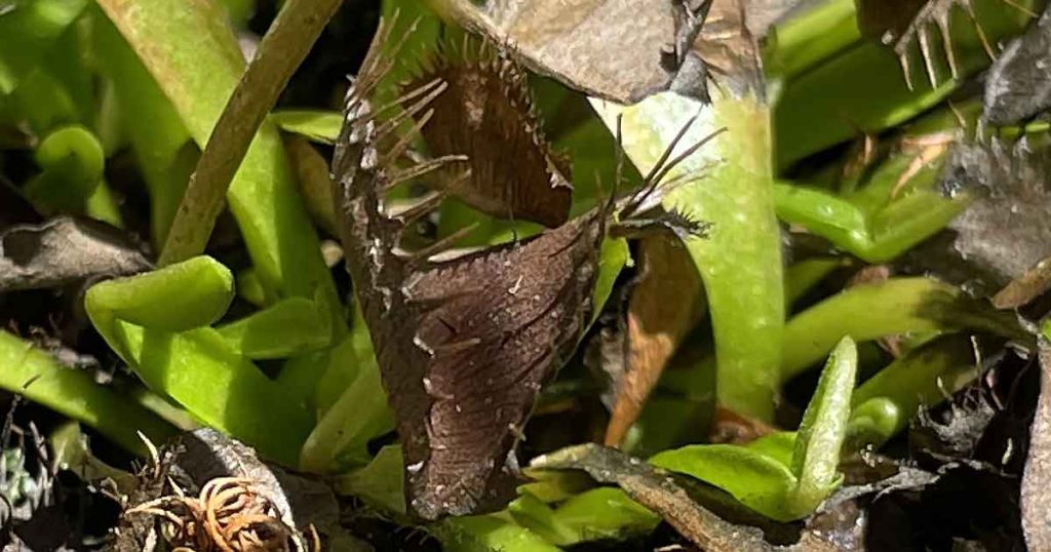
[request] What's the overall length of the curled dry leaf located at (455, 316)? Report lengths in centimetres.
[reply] Estimated 2.2 cm.
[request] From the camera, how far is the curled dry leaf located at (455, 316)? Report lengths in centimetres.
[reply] 10.8 cm.
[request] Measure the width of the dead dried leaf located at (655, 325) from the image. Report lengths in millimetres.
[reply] Around 3 mm across.
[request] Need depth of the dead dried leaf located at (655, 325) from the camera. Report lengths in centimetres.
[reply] That's 12.4 cm.
